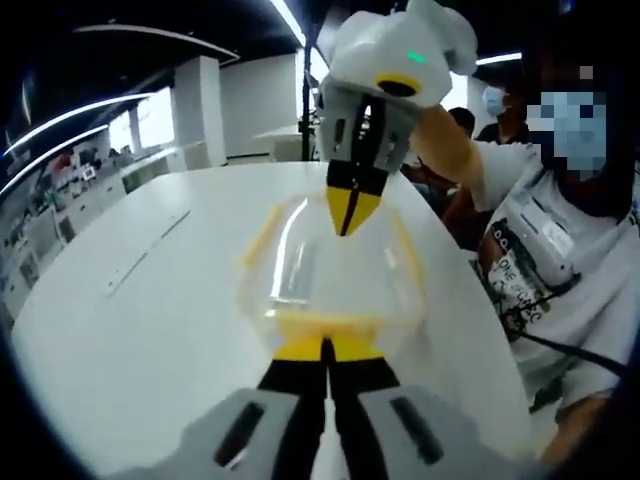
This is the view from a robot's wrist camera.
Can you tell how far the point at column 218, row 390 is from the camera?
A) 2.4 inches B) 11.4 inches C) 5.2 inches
C)
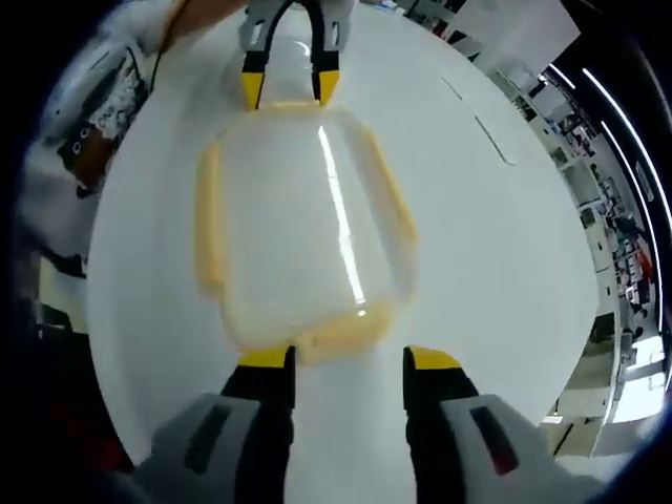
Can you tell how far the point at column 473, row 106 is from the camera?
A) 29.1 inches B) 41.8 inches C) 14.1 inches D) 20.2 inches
C)
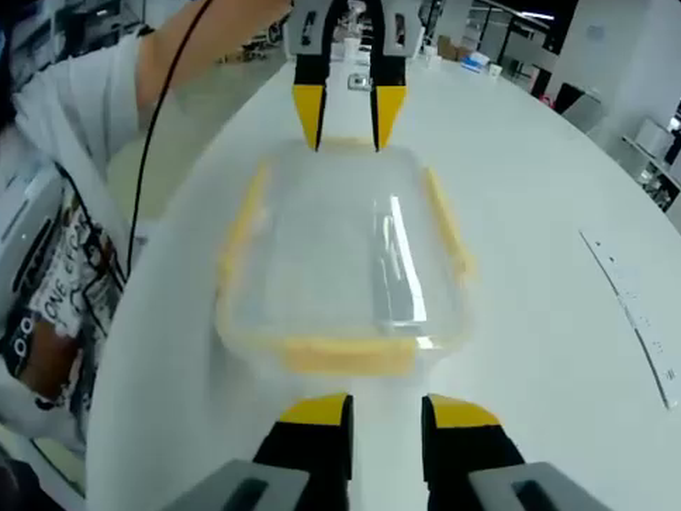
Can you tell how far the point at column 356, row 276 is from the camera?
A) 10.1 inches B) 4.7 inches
A)
